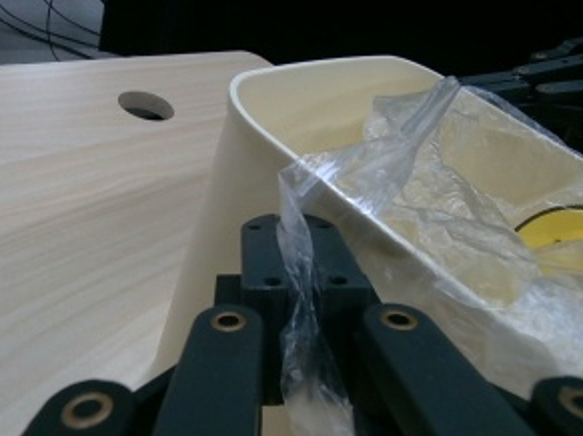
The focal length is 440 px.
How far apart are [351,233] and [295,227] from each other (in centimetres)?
1.3

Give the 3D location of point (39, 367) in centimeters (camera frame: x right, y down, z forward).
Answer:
(-11.0, 6.5, 17.8)

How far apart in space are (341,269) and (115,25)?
160.7 cm

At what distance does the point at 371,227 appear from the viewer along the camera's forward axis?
0.098 metres

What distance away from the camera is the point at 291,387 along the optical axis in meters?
0.079

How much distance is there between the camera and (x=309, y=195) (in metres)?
0.105

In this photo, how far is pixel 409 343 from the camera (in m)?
0.067

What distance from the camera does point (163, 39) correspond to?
4.537ft

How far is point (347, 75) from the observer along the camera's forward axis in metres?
0.210

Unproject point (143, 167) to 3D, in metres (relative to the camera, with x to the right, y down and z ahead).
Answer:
(-0.109, -0.037, 0.310)

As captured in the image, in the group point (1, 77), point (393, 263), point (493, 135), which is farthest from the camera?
point (1, 77)

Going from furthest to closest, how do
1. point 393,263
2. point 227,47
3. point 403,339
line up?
point 227,47 > point 393,263 > point 403,339

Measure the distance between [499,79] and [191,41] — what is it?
134.9 cm

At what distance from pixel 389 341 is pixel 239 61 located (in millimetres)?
526

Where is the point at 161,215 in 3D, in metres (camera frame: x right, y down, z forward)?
(-0.086, -0.002, 0.280)

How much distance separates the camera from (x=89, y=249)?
23.6 cm

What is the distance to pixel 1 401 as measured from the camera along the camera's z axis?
16.3 cm

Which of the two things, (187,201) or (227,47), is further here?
(227,47)

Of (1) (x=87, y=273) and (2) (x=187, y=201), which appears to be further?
(2) (x=187, y=201)

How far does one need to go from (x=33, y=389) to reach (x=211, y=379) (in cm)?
15.7

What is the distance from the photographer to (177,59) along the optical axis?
0.477 metres

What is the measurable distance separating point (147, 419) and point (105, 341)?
0.160 meters
